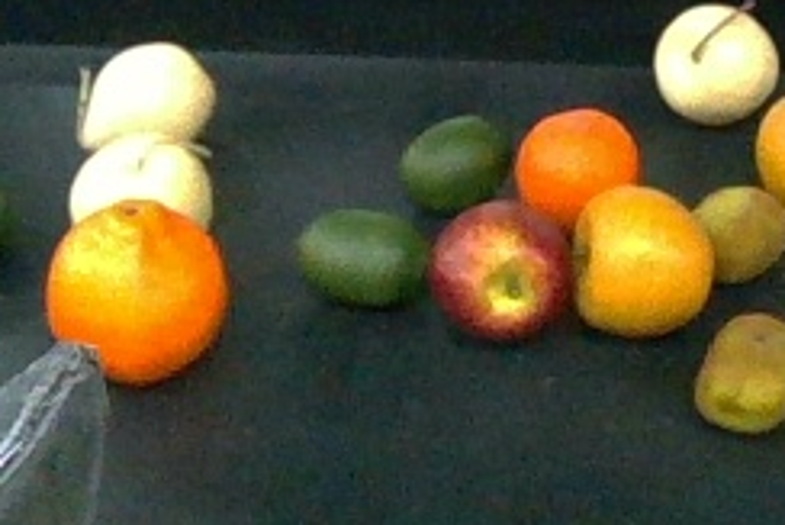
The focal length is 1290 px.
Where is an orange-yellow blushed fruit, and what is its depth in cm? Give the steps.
Pixel: (641, 259)
Edges: (645, 185), (645, 339)
Size in the image = 339 - 185 = 154 px
Actual size: about 9.0 cm
Depth = focal length * actual size / size in the image = 1290 * 9.0 / 154 = 75.4 cm
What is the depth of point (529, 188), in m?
0.838
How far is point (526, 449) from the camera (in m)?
0.681
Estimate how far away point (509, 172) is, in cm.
89.8
